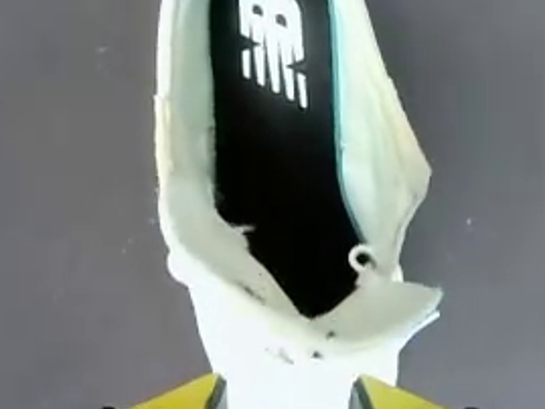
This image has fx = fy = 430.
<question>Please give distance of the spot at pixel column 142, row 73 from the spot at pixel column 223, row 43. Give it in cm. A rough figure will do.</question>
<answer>That's roughly 6 centimeters.</answer>
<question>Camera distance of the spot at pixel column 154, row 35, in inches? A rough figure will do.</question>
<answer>Looks like 9 inches.</answer>
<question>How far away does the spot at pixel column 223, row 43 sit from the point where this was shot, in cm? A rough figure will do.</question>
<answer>The camera is 19 centimeters from the spot at pixel column 223, row 43.</answer>
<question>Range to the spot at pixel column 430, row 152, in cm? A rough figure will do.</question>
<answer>Roughly 23 centimeters from the viewpoint.</answer>
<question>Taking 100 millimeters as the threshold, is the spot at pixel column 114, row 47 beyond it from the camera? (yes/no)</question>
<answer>yes</answer>
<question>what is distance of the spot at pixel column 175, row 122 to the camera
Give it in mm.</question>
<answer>I'd say 146 millimeters.</answer>
